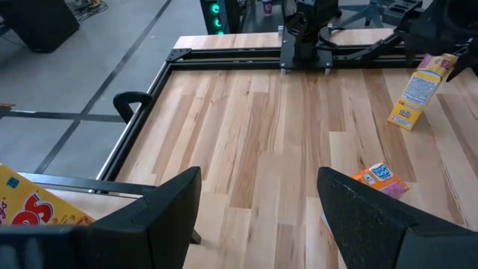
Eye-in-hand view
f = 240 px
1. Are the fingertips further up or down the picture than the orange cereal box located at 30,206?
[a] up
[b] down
a
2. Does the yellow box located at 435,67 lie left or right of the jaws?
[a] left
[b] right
b
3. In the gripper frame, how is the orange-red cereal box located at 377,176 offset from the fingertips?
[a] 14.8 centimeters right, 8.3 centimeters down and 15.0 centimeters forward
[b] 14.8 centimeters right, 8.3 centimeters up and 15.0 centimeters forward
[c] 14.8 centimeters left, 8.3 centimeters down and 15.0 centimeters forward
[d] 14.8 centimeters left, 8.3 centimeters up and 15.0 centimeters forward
a
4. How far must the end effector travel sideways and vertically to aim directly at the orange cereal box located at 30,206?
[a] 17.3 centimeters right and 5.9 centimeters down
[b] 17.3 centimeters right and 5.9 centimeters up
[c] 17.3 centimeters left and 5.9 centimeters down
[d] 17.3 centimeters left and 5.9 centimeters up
c
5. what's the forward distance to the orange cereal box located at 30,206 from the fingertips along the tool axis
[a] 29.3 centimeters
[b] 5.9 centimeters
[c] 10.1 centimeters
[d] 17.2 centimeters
b
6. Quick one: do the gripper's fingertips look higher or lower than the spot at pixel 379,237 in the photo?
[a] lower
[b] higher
b
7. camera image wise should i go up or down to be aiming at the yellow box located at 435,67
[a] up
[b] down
a
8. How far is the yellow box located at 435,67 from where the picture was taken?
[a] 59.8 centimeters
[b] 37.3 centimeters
b
